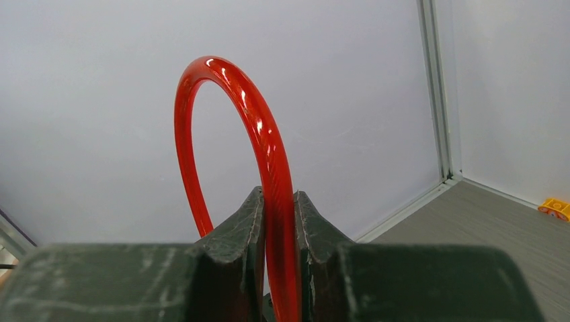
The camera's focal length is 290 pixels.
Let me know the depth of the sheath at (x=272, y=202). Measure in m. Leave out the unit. 0.120
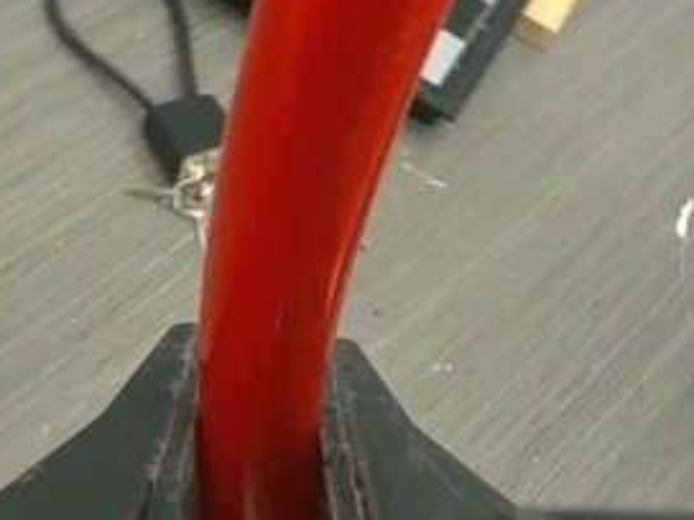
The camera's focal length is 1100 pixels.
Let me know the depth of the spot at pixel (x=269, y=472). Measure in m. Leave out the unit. 0.106
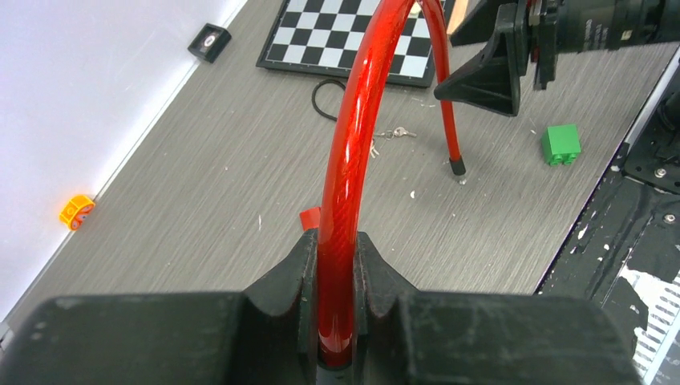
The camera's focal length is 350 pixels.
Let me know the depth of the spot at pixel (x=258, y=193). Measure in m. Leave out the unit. 0.569
